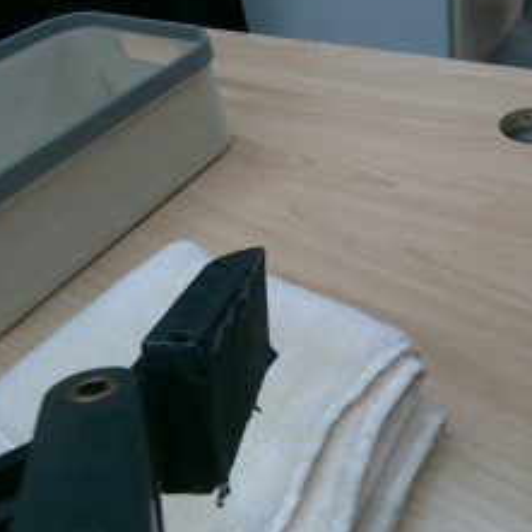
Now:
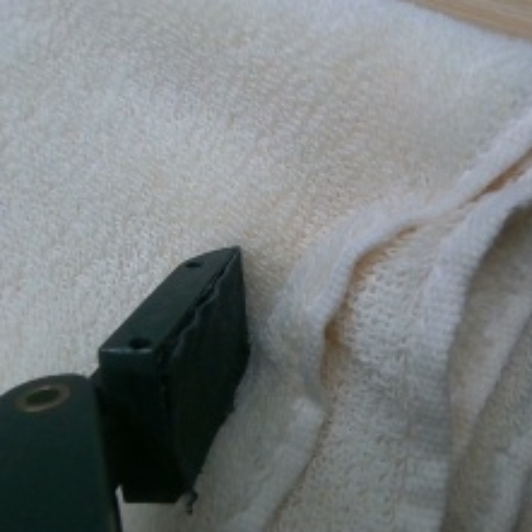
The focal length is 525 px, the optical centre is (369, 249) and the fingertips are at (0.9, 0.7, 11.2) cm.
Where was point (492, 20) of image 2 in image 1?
[389, 284]
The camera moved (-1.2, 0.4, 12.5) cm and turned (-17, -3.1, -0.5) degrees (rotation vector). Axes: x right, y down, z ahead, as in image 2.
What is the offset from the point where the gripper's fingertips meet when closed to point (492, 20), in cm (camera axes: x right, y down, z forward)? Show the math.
Match in image 1: (389, 284)
Lens distortion: small
Without the rotation = (389, 284) rotated by (17, 3.1, 0.5) degrees = (419, 126)
Disparity in y = 126 - 20 = 106 px
Pixels from centre = 126 - 249 = -123 px
Depth = (focal length × move down - pixels from centre × move ahead) / disparity = (525 × 0.4 - (-123) × 12.5) / 106 = (210 - (-1537.5)) / 106 = 1747.5 / 106 = 16.5 cm
Right of the camera = (x - centre x) × depth / focal length = (492 - 369) × 16.5 / 525 = 3.9 cm
Down from the camera = (y - centre y) × depth / focal length = (20 - 249) × 16.5 / 525 = -7.2 cm
From the fingertips = (right, down, depth) - fingertips = (3.9, -7.2, 16.5) - (0.9, 0.7, 11.2) = (3.0, -7.9, 5.3) cm
Between the fingers? no
